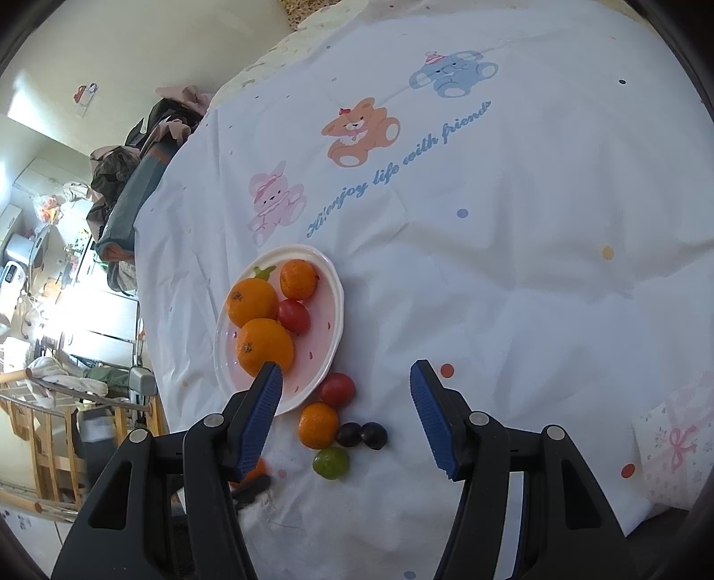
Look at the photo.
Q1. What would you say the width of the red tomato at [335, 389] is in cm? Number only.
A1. 3

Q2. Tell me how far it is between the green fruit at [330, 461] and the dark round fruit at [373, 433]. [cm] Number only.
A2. 5

